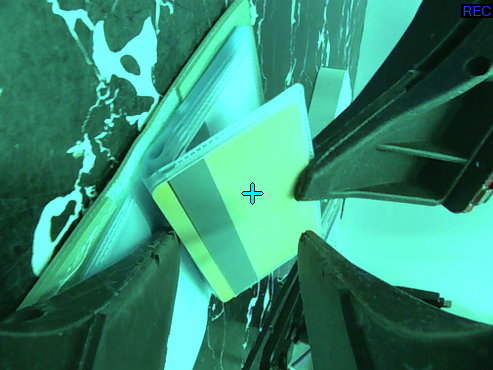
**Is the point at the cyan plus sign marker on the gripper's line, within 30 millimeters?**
yes

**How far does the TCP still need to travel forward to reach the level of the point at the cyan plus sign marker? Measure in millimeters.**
Around 12 millimeters to go.

